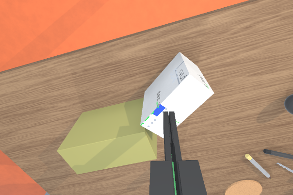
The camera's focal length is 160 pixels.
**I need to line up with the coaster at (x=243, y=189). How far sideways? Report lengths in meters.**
About 0.221 m to the right, I think.

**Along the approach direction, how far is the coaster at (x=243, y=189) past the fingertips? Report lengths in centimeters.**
The coaster at (x=243, y=189): 10.8 cm.

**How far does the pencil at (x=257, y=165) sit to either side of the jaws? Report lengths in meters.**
Maybe 0.223 m to the right.

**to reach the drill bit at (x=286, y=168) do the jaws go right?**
yes

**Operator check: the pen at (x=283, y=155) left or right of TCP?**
Right, I think.

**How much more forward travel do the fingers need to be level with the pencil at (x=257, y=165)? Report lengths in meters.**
0.102 m from the fingertips.

